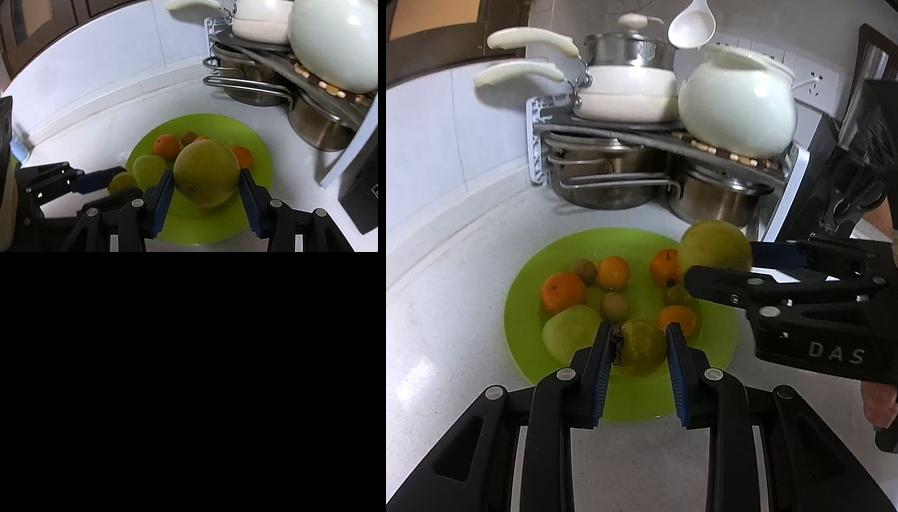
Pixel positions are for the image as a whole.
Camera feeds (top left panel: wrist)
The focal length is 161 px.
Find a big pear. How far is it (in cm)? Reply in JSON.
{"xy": [206, 171], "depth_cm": 10.0}
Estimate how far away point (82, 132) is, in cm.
33.9
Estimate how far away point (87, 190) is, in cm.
11.2
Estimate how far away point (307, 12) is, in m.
0.111
